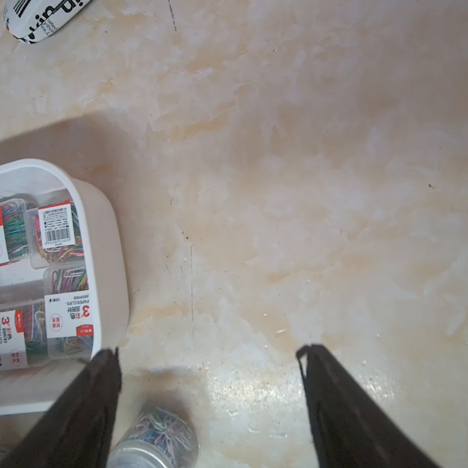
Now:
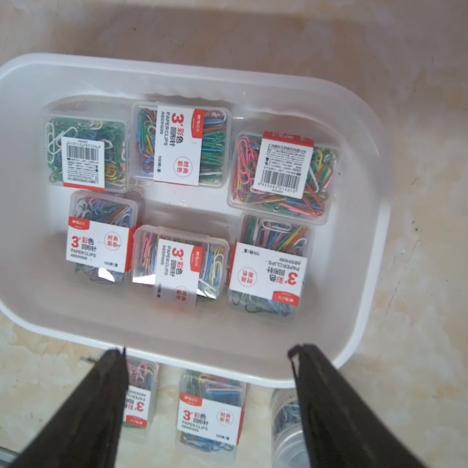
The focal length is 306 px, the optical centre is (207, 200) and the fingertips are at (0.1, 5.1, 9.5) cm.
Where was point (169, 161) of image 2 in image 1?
out of view
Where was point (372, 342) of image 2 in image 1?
[192, 349]
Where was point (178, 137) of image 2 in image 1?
out of view
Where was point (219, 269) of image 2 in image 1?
[42, 324]
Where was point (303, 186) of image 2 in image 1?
[73, 233]
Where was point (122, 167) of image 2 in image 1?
out of view
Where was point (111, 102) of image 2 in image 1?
out of view
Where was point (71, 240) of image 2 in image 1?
out of view
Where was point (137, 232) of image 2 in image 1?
out of view
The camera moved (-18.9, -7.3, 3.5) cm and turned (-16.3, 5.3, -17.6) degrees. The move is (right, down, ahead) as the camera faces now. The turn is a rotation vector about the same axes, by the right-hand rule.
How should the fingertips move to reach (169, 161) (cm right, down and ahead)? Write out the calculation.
Match in image 1: out of view, so can't triangulate
Depth by eye ≈ 21.6 cm
Right of the camera ≈ -2.6 cm
Down from the camera ≈ -2.5 cm
From the fingertips = (right, down, depth) - fingertips = (-2.6, -2.5, 21.6) - (0.1, 5.1, 9.5) = (-2.7, -7.6, 12.1) cm
Is that point where the fingertips would close? no
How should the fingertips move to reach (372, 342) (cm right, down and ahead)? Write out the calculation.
Match in image 1: (192, 349)
Lens distortion: small
Corrected for the turn = (192, 349) rotated by (16.3, -5.3, 17.6) degrees = (138, 240)
Parallax in x = 138 - 372 = -234 px
Pixels from centre = 138 - 207 = -69 px
Depth = (focal length * move right - pixels from centre * move ahead) / parallax = (306 * (-18.9) - (-69) * 3.5) / (-234) = (-5783.4 - (-241.5)) / (-234) = -5541.9 / (-234) = 23.7 cm
Right of the camera ≈ 12.8 cm
Down from the camera ≈ 10.3 cm
From the fingertips = (right, down, depth) - fingertips = (12.8, 10.3, 23.7) - (0.1, 5.1, 9.5) = (12.7, 5.2, 14.2) cm
Is that point where the fingertips would close? no
